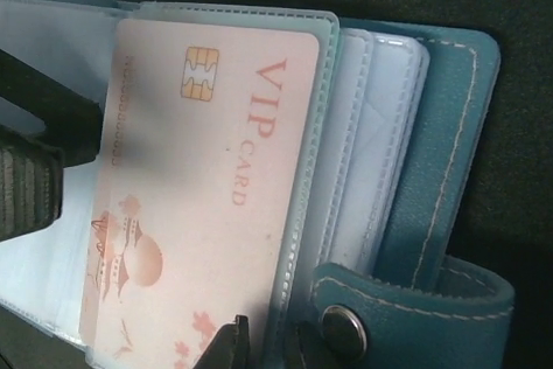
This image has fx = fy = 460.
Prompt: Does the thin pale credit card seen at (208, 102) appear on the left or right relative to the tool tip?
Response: Left

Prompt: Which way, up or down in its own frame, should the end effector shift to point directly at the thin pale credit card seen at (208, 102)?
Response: Up

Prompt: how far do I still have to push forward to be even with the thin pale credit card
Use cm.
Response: 2.5 centimeters

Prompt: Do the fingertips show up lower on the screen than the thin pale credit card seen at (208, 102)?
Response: Yes

